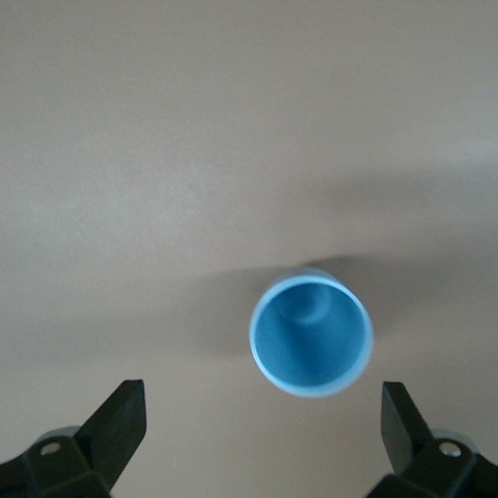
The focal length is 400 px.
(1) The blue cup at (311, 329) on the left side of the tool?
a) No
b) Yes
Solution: a
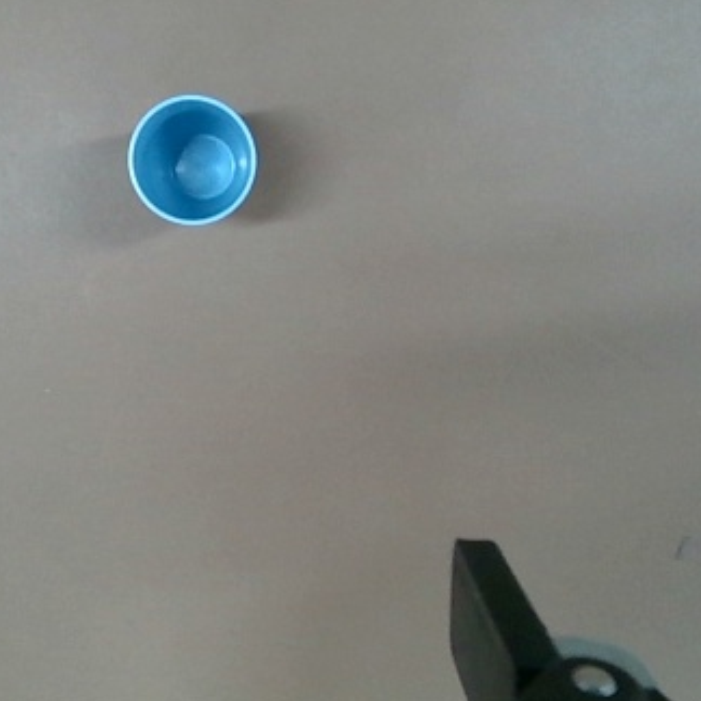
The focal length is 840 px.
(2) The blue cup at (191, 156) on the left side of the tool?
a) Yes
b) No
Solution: a
